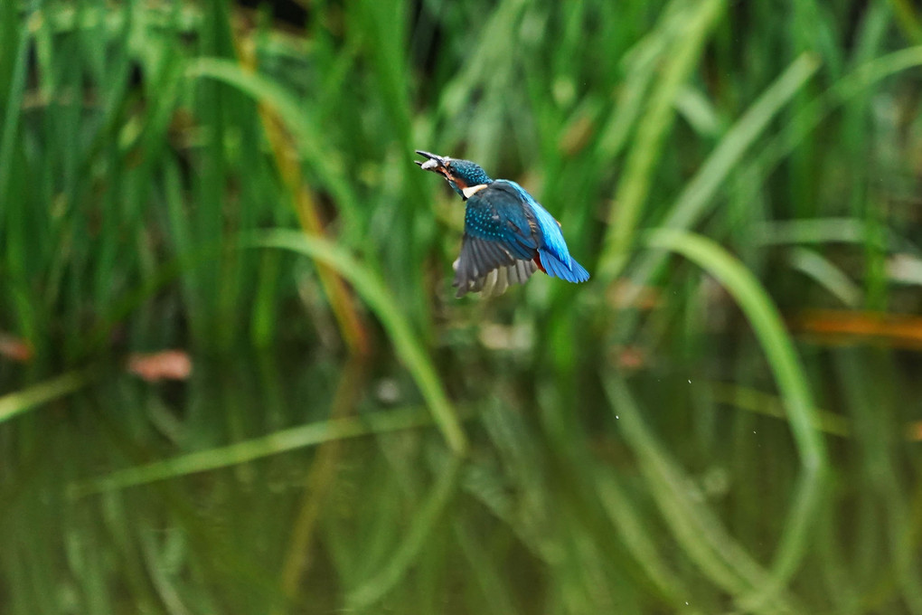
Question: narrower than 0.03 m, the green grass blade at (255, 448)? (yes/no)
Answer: Yes.

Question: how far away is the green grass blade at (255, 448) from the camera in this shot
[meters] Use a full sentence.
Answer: The green grass blade at (255, 448) sits 1.29 m from the camera.

